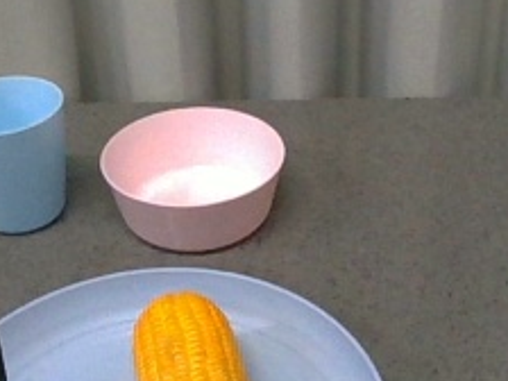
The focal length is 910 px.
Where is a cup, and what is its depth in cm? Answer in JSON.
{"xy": [30, 198], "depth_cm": 57.5}
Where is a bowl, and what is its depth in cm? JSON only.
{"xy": [191, 171], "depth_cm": 63.8}
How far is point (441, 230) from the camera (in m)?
0.583
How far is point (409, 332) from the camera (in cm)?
50.0
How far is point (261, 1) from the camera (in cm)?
73.4
